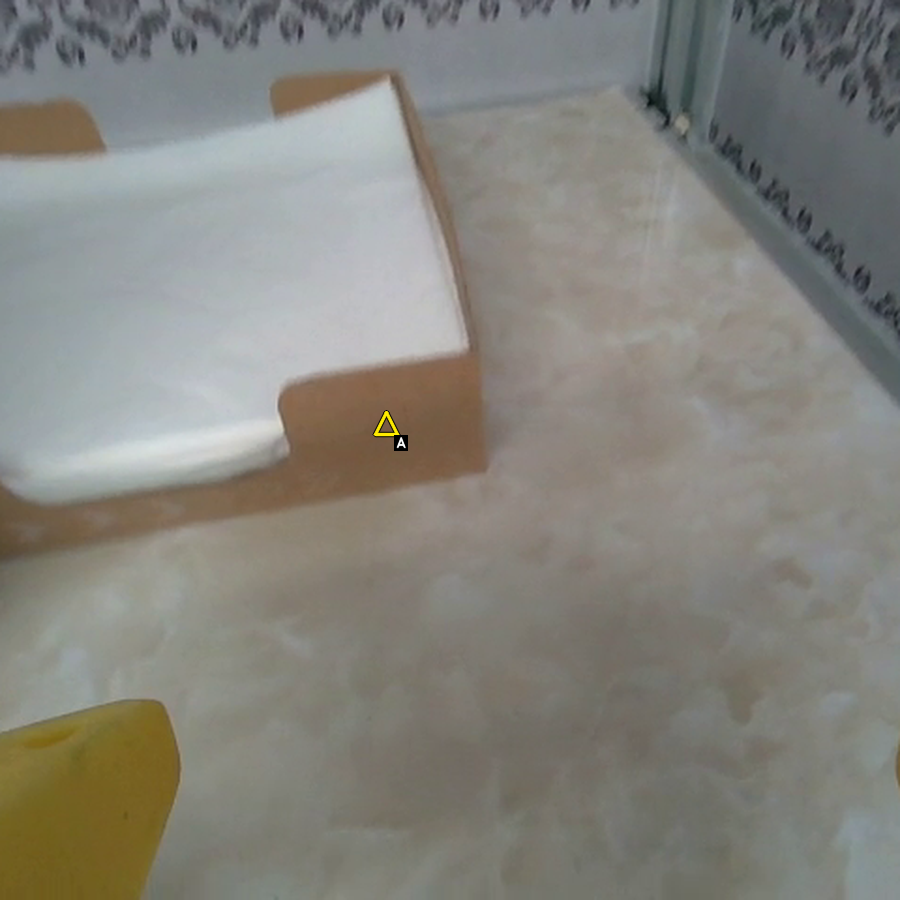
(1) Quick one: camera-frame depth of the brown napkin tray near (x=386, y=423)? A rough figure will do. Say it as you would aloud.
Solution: Two hundred thirty-four millimetres
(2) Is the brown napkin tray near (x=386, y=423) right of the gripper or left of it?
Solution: Left
